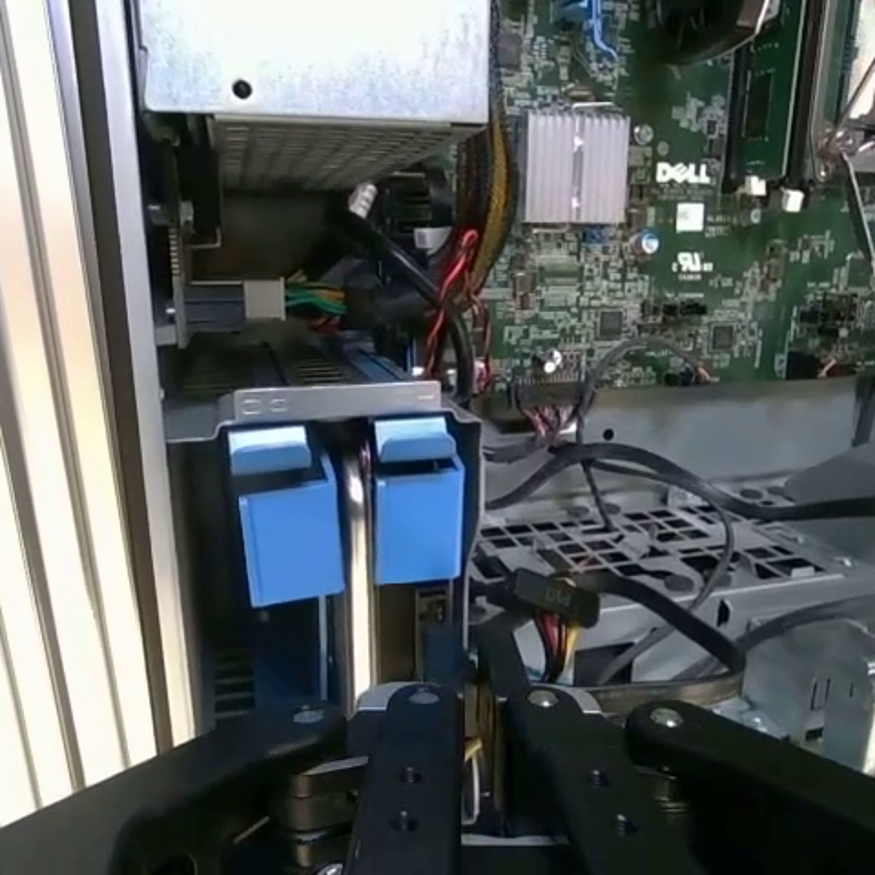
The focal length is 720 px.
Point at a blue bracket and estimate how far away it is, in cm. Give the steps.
Location: (420, 478)
Endpoints: (374, 500), (463, 500)
Span in pixels = 463 - 374 = 89 px
Real span ~ 2.1 cm
Distance = focal length * real span / span in pixels = 720 * 2.1 / 89 = 17.0 cm
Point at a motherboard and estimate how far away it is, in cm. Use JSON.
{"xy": [755, 277], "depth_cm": 32.9}
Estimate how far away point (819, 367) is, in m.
0.331
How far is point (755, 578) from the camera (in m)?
0.276
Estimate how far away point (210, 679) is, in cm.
25.4
